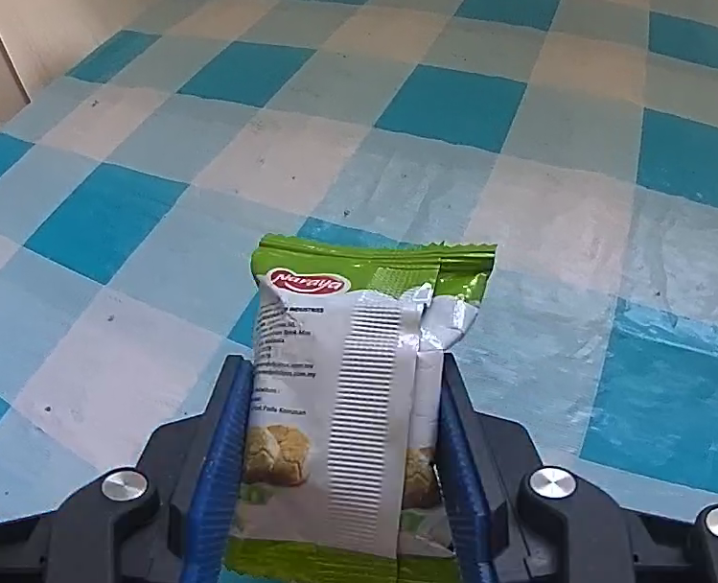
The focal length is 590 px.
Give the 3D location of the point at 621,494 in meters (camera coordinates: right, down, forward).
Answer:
(0.067, 0.054, 0.136)

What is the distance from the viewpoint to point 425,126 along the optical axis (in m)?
0.236

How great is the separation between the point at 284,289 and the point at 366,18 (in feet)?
0.784

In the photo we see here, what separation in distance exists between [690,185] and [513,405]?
0.119 m

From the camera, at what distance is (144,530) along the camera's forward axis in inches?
2.94

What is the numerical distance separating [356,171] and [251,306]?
0.070 m

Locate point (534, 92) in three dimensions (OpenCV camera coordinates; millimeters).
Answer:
(79, -87, 245)

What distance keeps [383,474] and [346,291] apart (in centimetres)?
3.7

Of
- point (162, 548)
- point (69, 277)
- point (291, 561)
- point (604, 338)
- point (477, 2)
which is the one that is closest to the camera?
point (162, 548)

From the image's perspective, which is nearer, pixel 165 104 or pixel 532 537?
pixel 532 537

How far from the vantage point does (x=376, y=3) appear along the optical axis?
0.316 meters

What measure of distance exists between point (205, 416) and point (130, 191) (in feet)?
0.529

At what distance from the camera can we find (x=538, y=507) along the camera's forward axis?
7.8 centimetres

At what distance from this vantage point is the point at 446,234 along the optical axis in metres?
0.198

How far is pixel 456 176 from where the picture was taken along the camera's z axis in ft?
0.704

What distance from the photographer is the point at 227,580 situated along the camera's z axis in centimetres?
13.3

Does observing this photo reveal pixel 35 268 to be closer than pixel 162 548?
No

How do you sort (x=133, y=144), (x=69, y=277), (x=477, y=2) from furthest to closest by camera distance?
(x=477, y=2) > (x=133, y=144) > (x=69, y=277)

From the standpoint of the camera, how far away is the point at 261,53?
0.291m

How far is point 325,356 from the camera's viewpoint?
0.362ft

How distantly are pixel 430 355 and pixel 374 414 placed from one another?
1.5 centimetres

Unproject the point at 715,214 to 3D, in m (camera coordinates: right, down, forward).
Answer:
(0.133, -0.025, 0.190)

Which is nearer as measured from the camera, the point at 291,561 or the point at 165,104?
the point at 291,561
